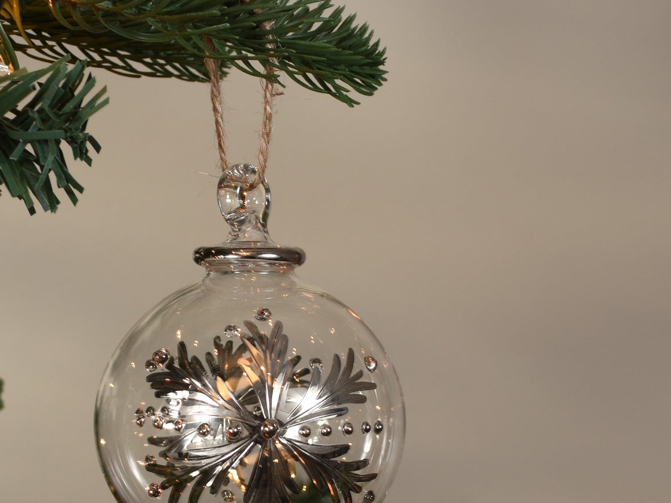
1. Planning a pinch grasp on the twine hanging string: how wide is it?
14mm
2. Next, the distance between the twine hanging string at x=219, y=109 and the glass loop at top at x=245, y=225.
35mm
